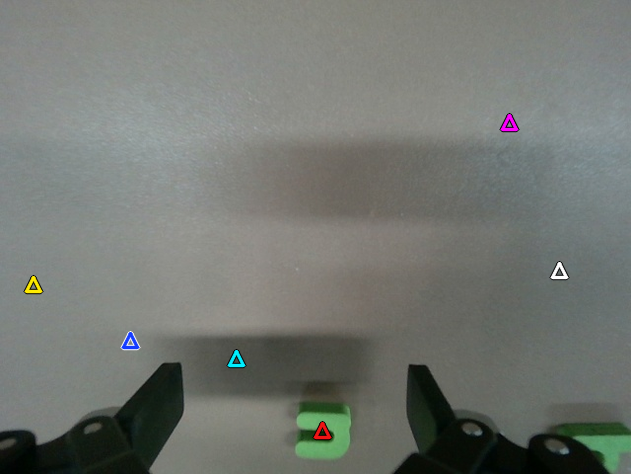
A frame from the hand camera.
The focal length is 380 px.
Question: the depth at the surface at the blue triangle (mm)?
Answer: 168

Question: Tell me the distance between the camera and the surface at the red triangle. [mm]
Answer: 176

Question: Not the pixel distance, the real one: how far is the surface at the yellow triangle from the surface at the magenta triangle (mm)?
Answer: 208

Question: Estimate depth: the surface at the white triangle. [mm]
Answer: 162

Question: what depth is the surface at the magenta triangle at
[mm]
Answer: 151

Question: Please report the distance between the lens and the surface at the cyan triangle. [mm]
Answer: 169

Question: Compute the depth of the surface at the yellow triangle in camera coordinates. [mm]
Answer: 162

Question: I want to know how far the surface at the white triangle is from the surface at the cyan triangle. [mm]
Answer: 145

